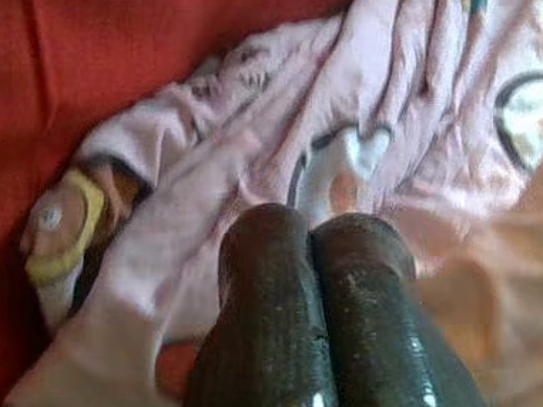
In this image, the depth of point (540,226) is roughly 30.1 cm.
The depth of point (126,41) is 29.1 cm.
Measured in 3D, the distance from point (540,226) to point (267,292) is 27.3 cm.
For point (137,151) versus point (436,12), the deeper object is point (436,12).
In camera coordinates, point (317,245) has a depth of 8.7 cm.
A straight line from point (153,43) to point (137,151) would be 6.3 cm long.
